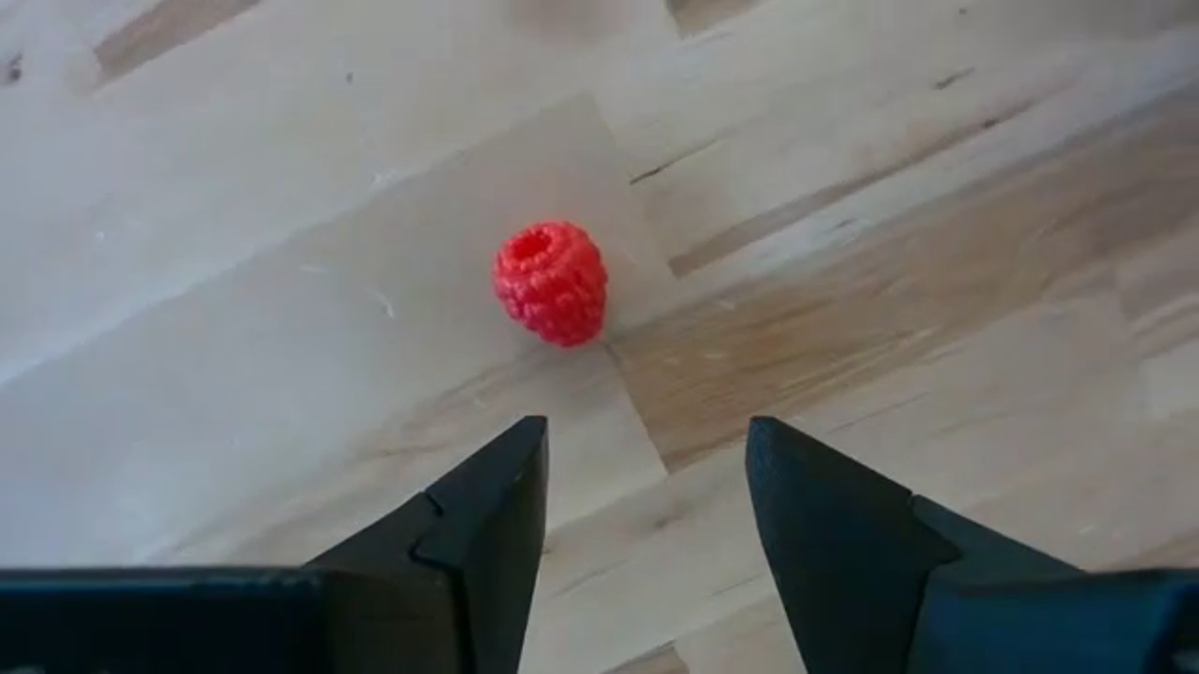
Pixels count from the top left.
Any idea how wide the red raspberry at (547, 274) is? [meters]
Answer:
around 0.023m
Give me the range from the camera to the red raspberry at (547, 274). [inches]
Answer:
around 4.8in
